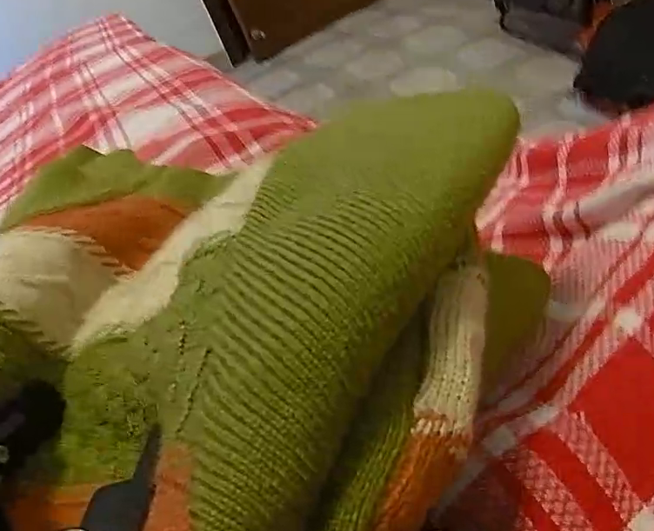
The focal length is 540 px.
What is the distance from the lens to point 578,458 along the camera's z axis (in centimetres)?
10.5

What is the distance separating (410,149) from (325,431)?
0.211 ft

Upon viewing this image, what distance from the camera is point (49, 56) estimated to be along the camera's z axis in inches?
34.10

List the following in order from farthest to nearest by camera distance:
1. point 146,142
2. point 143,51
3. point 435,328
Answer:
point 143,51 > point 146,142 > point 435,328

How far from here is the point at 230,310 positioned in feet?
0.299

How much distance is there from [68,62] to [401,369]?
2.764 feet

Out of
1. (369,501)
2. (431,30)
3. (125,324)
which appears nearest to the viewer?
(369,501)

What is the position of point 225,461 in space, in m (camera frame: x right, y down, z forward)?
(-0.014, 0.028, 0.073)

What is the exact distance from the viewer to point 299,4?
2202 millimetres

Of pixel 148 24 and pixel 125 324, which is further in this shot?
pixel 148 24

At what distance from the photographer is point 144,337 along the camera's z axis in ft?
0.459

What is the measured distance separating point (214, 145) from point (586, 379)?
0.831 feet

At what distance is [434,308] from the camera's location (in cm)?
9.9

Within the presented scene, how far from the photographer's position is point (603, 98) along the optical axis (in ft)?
3.738

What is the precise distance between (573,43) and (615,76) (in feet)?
1.481

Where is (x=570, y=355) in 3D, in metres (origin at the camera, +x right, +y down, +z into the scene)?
(0.065, 0.022, 0.129)

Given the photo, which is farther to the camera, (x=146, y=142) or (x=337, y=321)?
(x=146, y=142)

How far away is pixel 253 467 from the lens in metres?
0.072

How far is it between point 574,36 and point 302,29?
49.56 inches

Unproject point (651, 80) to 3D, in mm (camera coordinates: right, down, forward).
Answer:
(720, -408, 962)

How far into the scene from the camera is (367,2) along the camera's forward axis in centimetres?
238.4

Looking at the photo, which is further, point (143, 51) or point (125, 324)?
point (143, 51)
